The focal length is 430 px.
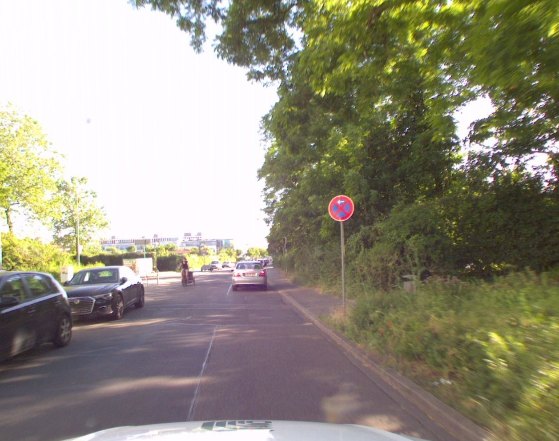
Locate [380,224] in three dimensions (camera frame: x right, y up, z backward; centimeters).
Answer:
(367, -22, -1674)

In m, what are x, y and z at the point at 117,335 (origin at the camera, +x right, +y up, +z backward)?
(-3.39, -2.35, -8.49)

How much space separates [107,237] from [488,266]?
41808 millimetres

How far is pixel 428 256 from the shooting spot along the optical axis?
14880mm

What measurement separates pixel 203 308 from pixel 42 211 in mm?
27310

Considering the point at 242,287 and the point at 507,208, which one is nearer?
the point at 507,208

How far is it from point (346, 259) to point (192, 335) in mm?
9499

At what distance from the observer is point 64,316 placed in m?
7.67

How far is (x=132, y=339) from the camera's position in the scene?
8.04 m

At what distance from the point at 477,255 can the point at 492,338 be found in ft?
40.8

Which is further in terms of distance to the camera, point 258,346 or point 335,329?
point 335,329

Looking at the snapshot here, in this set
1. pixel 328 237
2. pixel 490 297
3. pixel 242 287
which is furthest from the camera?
pixel 242 287

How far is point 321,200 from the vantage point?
20445mm

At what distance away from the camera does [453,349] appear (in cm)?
513

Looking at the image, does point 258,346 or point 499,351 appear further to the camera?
point 258,346

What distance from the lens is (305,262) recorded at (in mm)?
23558

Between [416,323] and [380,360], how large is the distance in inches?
27.9

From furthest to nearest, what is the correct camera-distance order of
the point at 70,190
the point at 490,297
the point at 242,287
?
the point at 70,190 → the point at 242,287 → the point at 490,297

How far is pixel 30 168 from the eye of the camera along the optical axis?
31.7 meters

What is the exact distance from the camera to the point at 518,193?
16452 millimetres

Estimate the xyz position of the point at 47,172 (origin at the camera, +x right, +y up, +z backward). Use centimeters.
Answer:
(-1882, 380, -3342)

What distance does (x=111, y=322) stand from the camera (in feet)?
34.5

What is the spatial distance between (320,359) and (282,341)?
4.94ft
